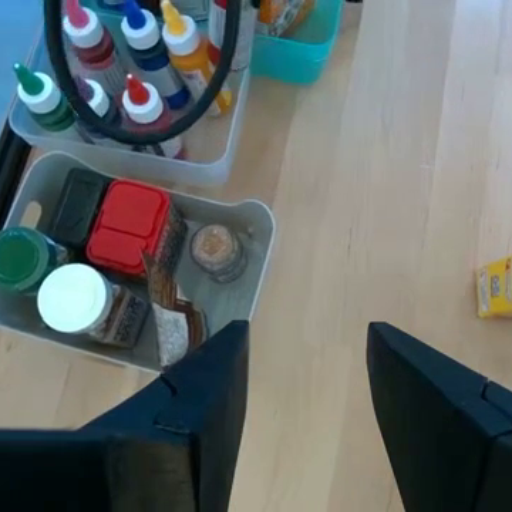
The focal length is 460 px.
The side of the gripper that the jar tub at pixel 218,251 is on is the left.
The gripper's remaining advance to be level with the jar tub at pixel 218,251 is 23.8 cm.
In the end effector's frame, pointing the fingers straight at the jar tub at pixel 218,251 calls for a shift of 4.6 cm left and 5.8 cm down.
